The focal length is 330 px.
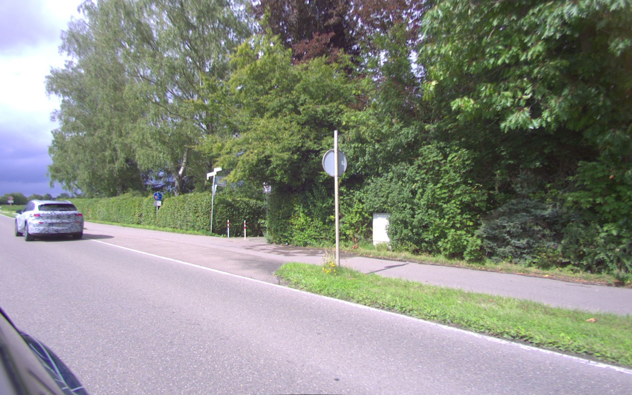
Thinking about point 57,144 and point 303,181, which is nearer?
point 303,181

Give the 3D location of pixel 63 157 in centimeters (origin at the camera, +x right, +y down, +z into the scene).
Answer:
(-2949, -452, 3911)

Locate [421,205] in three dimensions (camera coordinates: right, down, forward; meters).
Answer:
(3.45, 0.27, 10.27)

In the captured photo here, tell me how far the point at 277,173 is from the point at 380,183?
12.7 ft

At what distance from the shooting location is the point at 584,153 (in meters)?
9.14

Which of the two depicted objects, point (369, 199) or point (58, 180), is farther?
point (58, 180)

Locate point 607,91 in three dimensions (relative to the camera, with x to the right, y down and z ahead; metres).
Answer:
(6.21, -2.13, 6.87)

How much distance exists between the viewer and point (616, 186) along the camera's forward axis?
7.51 metres

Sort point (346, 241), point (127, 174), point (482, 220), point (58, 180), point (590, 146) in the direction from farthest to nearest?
point (58, 180) > point (127, 174) > point (346, 241) > point (482, 220) > point (590, 146)

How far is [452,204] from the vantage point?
941 centimetres

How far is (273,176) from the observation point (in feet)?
41.8

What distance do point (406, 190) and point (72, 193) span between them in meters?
52.3

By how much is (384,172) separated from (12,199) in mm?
57229

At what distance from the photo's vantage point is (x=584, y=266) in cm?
771

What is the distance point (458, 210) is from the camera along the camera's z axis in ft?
32.0

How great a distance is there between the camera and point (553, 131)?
26.9ft

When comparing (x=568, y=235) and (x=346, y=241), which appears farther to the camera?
(x=346, y=241)

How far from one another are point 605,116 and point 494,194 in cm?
329

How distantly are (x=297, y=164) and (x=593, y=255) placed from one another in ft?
28.8

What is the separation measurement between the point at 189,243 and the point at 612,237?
538 inches

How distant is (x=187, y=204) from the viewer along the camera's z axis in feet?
66.2

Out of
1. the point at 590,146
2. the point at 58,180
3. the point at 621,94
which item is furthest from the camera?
the point at 58,180

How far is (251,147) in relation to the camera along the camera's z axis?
12.9m
